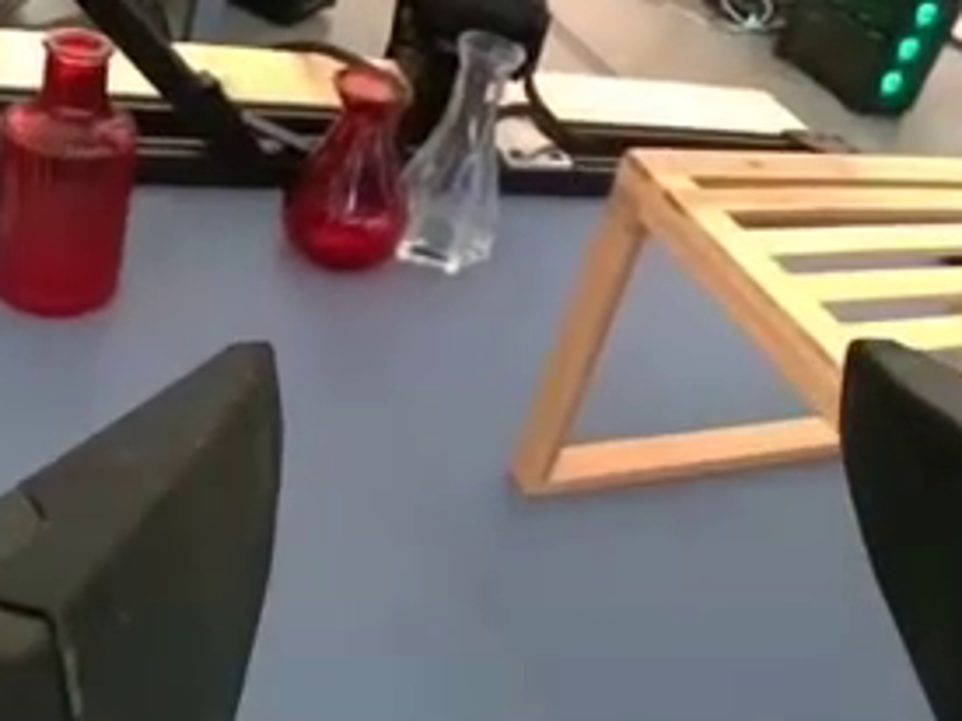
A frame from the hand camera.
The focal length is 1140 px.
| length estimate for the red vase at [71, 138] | 0.129 metres |
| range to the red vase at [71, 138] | 0.486 metres |
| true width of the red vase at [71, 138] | 0.056 metres |
